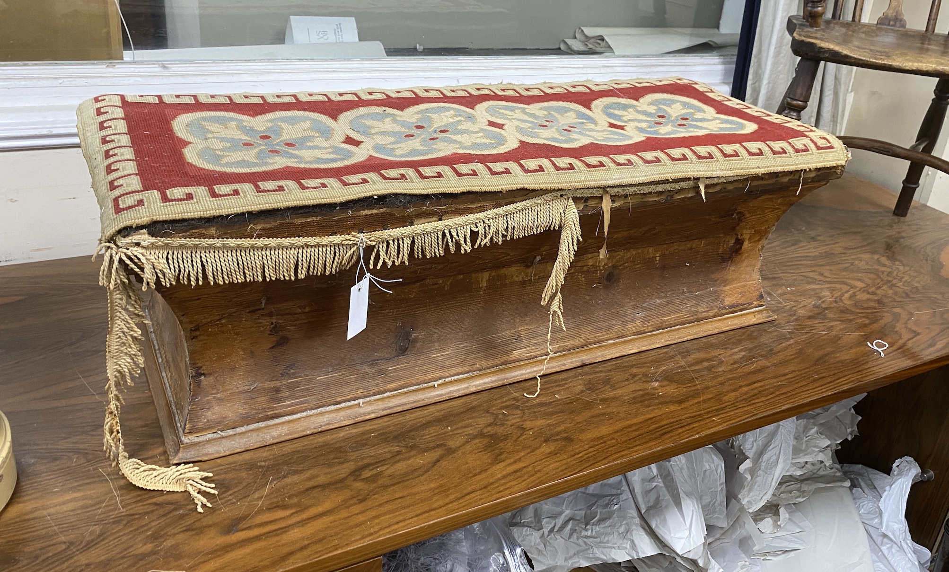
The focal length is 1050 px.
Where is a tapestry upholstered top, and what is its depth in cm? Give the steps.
Position in the image: (391, 157)
Endpoints: (106, 232), (835, 140)
Size in pixels = √((835 − 106)² + (232 − 140)²) = 735 px
Actual size ≈ 85.0 cm
Distance = focal length × actual size ÷ size in pixels = 1050 × 85.0 ÷ 735 = 121.4 cm
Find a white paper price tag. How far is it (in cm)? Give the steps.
Position in the image: (358, 306)
Endpoints: (351, 338), (365, 275)
Size in pixels = √((365 − 351)² + (338 − 275)²) = 65 px
Actual size ≈ 7.1 cm
Distance = focal length × actual size ÷ size in pixels = 1050 × 7.1 ÷ 65 = 114.7 cm
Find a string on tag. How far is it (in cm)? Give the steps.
Position in the image: (366, 269)
Endpoints: (359, 233), (387, 293)
Size in pixels = √((387 − 359)² + (293 − 233)²) = 66 px
Actual size ≈ 7.2 cm
Distance = focal length × actual size ÷ size in pixels = 1050 × 7.2 ÷ 66 = 114.5 cm
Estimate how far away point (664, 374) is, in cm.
137.2
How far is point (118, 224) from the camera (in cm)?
99.8
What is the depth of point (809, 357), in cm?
143.0
